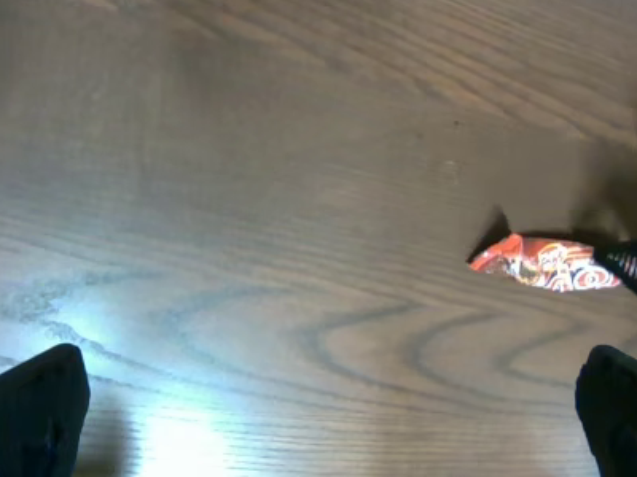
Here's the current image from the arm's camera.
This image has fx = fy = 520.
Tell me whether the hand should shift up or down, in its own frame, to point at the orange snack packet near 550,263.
down

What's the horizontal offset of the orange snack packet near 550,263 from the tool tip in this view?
right: 19.9 centimeters

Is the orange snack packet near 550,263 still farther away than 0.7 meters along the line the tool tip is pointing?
no

